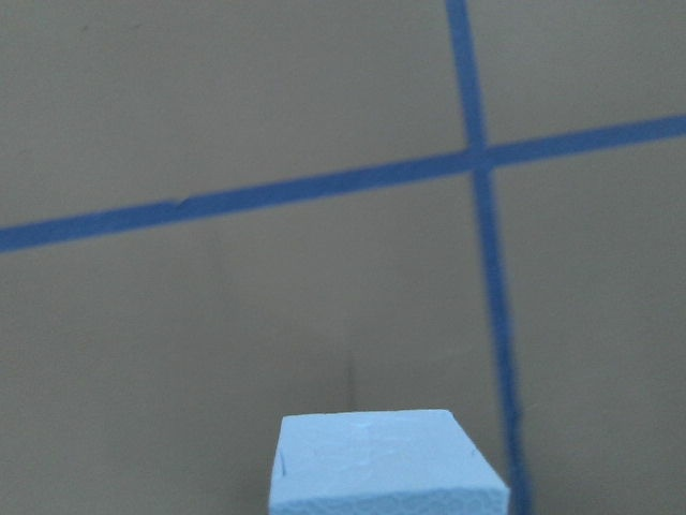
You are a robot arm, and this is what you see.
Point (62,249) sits 21.4 centimeters from the camera.
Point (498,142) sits 23.6 centimeters from the camera.
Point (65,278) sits 21.4 centimeters from the camera.
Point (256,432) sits 22.0 centimeters from the camera.
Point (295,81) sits 22.5 centimeters from the camera.
